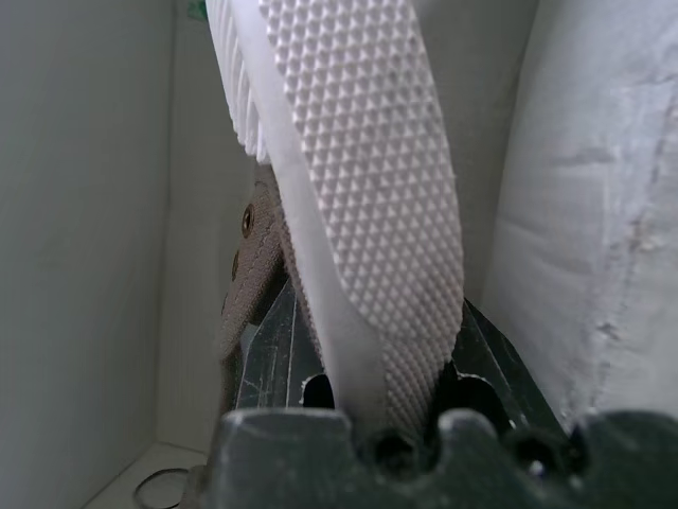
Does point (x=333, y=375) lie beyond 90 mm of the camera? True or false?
false
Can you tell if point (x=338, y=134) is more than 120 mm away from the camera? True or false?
false
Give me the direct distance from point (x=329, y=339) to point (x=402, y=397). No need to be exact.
roughly 14 mm
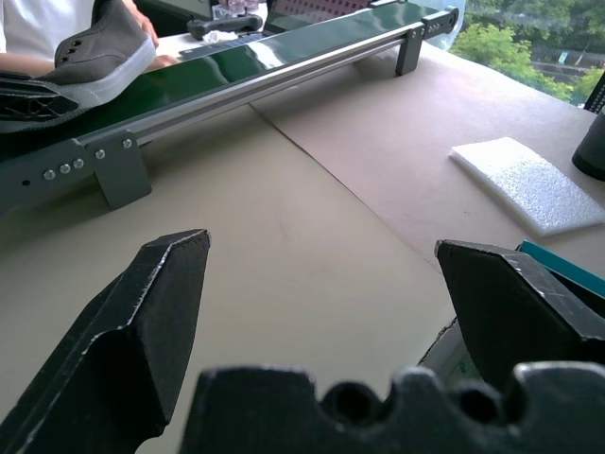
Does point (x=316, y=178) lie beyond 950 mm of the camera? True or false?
false
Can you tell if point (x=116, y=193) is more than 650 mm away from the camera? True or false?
false
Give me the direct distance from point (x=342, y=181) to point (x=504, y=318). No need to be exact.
roughly 311 mm
